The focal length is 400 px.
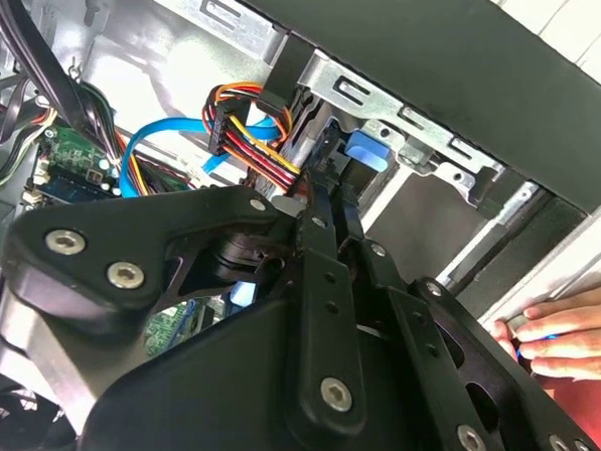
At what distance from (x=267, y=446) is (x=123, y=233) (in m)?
0.049

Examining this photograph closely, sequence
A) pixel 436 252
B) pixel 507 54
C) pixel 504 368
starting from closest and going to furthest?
1. pixel 504 368
2. pixel 507 54
3. pixel 436 252

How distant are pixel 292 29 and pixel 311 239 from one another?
0.062 metres

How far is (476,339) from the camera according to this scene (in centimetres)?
10.7

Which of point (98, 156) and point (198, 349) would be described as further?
point (98, 156)

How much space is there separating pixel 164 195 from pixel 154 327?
1.115ft

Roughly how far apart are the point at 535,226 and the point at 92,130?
9.21 inches

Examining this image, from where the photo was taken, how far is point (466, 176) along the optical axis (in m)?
0.159

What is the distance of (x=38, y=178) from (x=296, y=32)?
0.258 metres

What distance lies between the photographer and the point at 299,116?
173mm

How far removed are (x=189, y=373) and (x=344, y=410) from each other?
0.085 ft

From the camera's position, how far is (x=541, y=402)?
0.301 ft

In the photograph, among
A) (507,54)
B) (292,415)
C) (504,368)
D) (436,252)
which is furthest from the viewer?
(436,252)

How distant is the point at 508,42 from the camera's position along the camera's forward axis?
0.120 metres

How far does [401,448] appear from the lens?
0.070 metres

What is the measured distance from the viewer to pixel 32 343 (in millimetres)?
72

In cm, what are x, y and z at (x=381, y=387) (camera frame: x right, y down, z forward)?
(1.6, 3.3, 8.1)

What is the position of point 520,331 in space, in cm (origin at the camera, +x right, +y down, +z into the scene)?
(22.4, 10.8, 40.6)

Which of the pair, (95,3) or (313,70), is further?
(95,3)

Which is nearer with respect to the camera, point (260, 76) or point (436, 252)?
point (436, 252)

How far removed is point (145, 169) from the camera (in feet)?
0.848

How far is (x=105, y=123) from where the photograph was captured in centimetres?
23.0

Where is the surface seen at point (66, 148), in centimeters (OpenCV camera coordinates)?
(-17.8, -5.9, 29.9)
